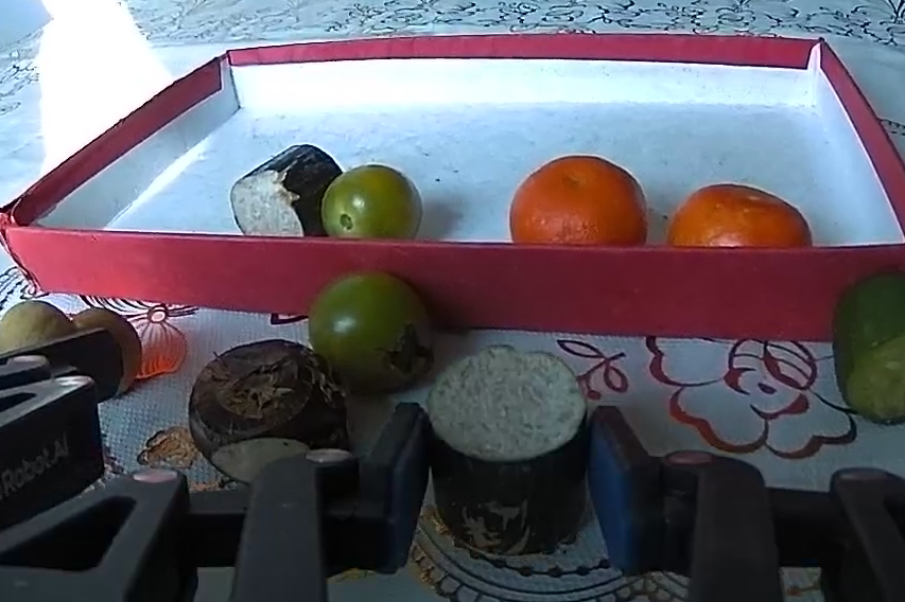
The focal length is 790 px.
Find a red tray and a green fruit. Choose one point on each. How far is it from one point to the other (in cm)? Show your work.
Red tray: at (477, 280), depth ≈ 22.4 cm
Green fruit: at (371, 204), depth ≈ 25.7 cm
Gap across the image ≈ 4.3 cm
Depth gap = 25.7 − 22.4 = 3.3 cm
Distance = √(gap across the image² + depth gap²) = √(4.3² + 3.3²) = 5.4 cm
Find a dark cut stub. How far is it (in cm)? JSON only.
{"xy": [509, 460], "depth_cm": 12.8}
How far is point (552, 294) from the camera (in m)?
0.224
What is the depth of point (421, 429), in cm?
13.3
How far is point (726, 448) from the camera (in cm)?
19.1
